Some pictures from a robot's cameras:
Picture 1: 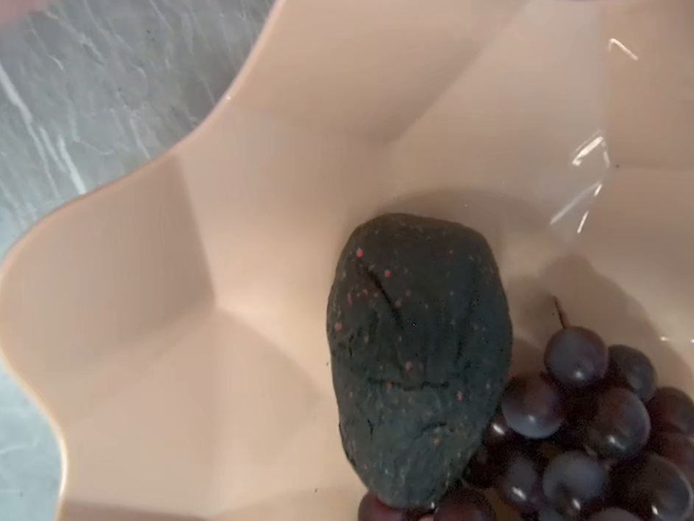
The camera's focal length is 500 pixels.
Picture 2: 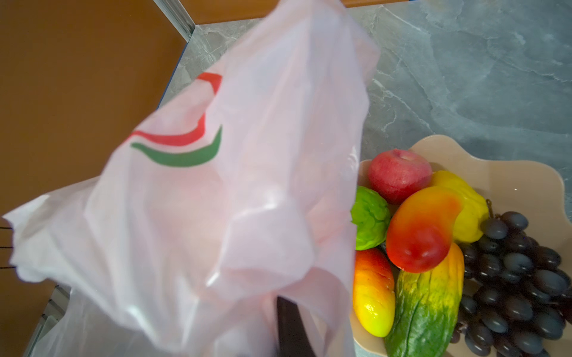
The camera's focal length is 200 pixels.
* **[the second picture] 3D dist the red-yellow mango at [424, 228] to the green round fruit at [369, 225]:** 0.045 m
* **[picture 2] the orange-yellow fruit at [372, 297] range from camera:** 0.201 m
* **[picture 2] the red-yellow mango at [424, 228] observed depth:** 0.172 m
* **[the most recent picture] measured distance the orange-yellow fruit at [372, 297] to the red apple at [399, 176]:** 0.118 m
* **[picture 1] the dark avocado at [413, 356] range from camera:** 0.125 m
